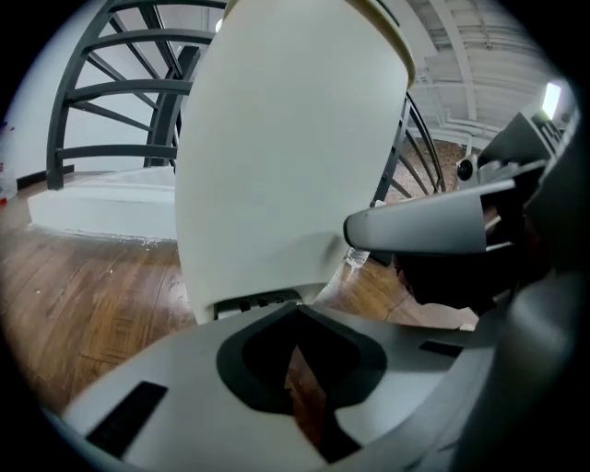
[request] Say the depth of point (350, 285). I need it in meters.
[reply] about 0.416 meters
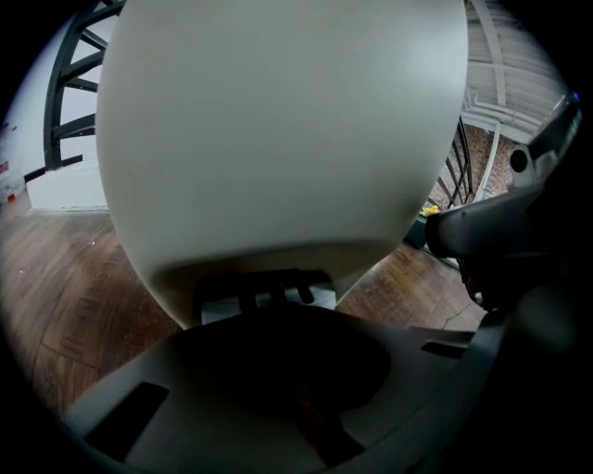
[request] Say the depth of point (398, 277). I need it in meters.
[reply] about 0.290 meters
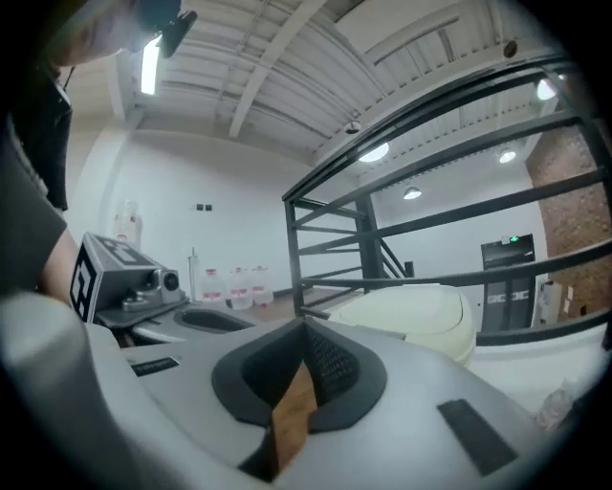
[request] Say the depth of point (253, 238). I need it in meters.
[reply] about 2.330 meters
